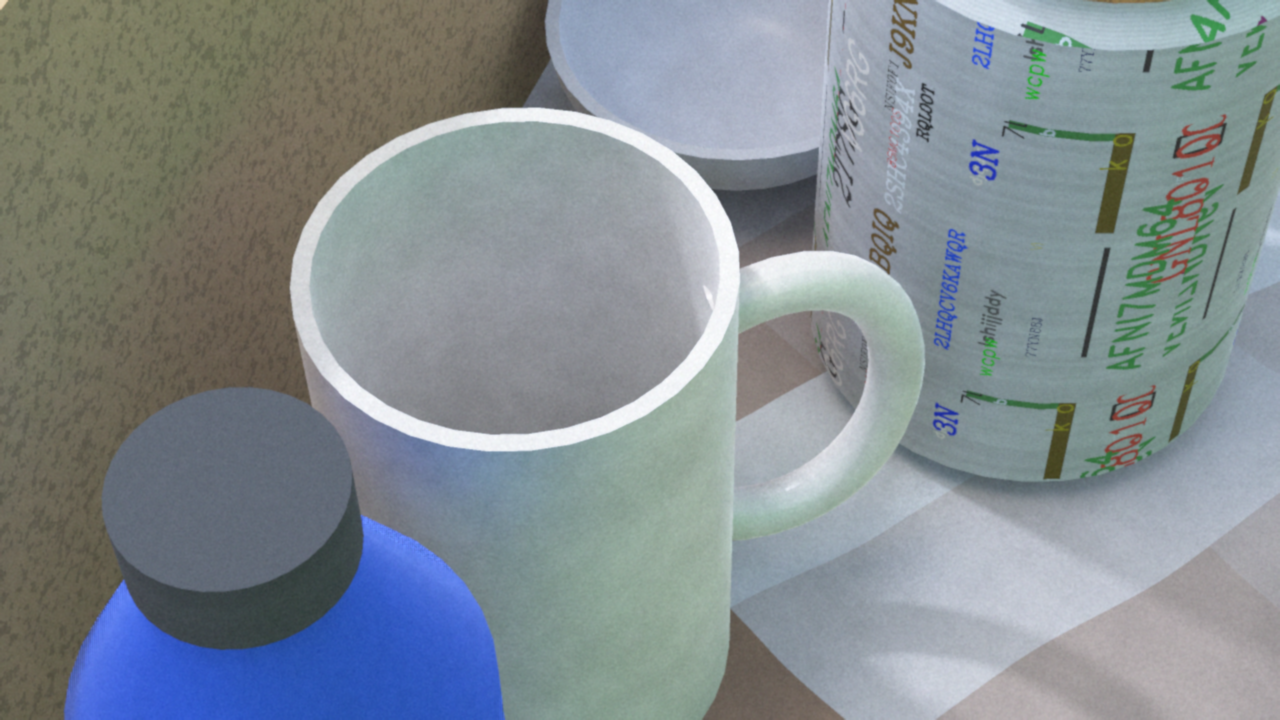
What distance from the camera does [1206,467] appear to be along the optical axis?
474 millimetres

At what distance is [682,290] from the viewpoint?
0.40 metres

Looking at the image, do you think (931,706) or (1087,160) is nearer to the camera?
(1087,160)

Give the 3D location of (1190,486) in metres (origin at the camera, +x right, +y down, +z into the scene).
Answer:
(0.112, 0.026, 0.472)

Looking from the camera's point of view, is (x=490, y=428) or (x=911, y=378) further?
(x=490, y=428)

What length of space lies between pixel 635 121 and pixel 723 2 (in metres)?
0.04

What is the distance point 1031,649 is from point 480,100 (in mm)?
170

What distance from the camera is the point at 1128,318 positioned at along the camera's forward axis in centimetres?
42.7

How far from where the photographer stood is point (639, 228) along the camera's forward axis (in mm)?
398

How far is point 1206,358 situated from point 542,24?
0.17 metres

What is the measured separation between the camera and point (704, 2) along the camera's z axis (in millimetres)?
549

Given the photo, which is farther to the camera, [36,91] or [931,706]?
[931,706]

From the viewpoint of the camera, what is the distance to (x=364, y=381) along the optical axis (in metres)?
0.41

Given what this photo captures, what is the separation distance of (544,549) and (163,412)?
0.306ft

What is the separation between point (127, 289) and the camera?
1.235 feet

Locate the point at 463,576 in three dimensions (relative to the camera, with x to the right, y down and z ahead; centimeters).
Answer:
(-2.8, 3.5, 37.3)

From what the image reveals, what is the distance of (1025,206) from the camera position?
0.40 meters
